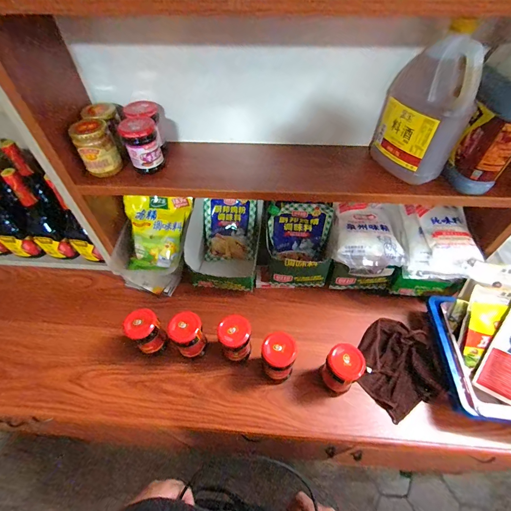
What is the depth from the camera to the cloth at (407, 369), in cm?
61.6
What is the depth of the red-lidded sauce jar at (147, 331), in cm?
60.9
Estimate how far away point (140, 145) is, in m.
0.528
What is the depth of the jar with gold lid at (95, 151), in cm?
54.7
